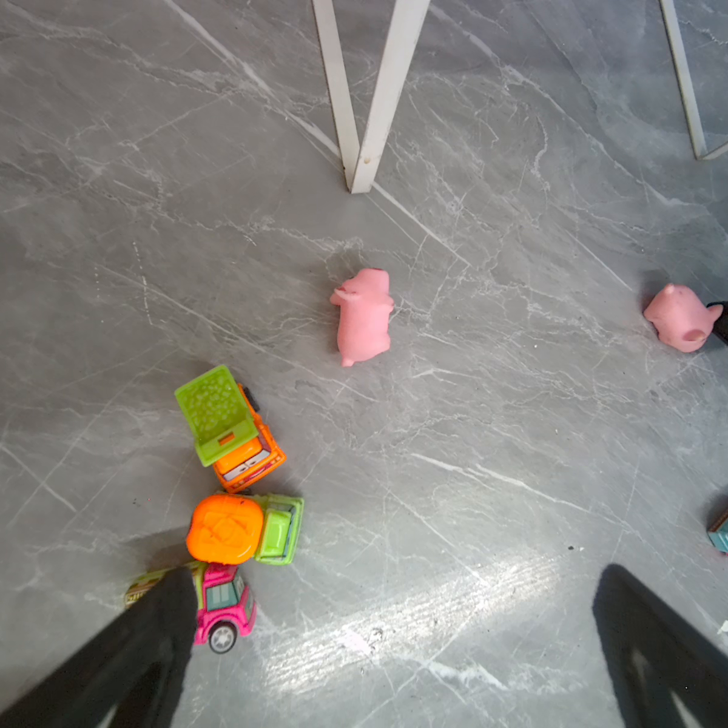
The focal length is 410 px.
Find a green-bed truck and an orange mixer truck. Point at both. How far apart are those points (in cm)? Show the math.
Green-bed truck: pixel (232, 428), depth ≈ 18.0 cm
Orange mixer truck: pixel (241, 529), depth ≈ 17.4 cm
Difference in the image plane ≈ 4.0 cm
Depth difference = 18.0 - 17.4 = 0.6 cm
Straight-line distance = √(difference in the image plane² + depth difference²) = √(4.0² + 0.6²) = 4.0 cm
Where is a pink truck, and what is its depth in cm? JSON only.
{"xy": [221, 605], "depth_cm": 17.7}
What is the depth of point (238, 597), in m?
0.18
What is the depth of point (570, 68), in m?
0.30
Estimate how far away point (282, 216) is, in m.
0.23
